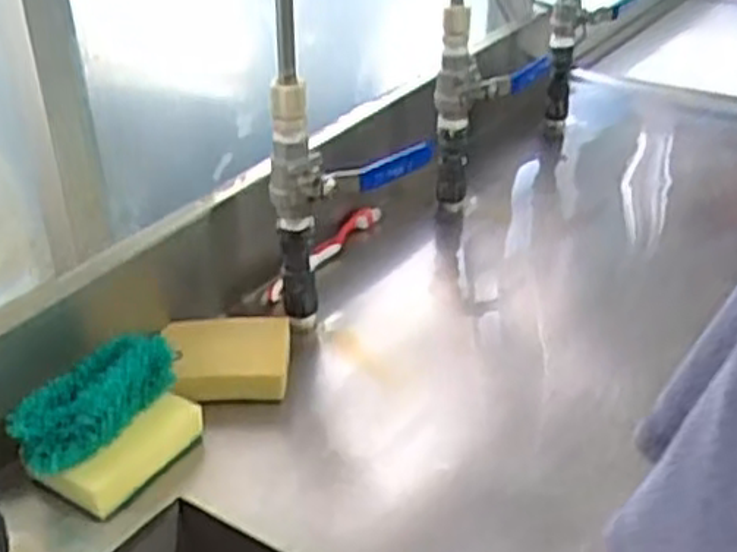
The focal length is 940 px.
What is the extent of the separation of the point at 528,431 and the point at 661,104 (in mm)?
654

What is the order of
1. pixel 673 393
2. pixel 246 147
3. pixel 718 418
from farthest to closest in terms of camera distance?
pixel 246 147 → pixel 673 393 → pixel 718 418

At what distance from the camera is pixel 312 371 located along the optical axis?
2.374 feet

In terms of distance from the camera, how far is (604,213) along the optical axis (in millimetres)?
1209

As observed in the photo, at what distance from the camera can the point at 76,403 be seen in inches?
23.22

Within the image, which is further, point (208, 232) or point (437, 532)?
point (208, 232)

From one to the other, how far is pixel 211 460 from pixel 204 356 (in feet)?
0.260

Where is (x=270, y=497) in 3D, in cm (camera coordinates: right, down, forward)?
(-6.4, 14.4, 60.9)

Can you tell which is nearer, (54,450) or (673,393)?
(673,393)

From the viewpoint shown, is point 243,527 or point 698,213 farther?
point 698,213

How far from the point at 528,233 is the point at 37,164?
62.7 cm

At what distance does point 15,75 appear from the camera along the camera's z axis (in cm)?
66.5

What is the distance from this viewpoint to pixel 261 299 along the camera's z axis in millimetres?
804

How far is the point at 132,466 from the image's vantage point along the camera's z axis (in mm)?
615

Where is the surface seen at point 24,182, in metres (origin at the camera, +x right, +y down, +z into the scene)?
(-0.265, -0.072, 0.723)

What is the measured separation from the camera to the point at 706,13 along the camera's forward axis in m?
1.588

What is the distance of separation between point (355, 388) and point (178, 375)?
5.23 inches

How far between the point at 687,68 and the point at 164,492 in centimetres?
119.5

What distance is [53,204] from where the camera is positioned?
0.747 m

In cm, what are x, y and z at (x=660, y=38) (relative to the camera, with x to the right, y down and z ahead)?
(45.7, -37.2, 151.2)

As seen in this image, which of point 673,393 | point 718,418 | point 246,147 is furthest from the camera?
point 246,147

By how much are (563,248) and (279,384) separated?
0.623 meters

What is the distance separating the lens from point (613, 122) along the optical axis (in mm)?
1160
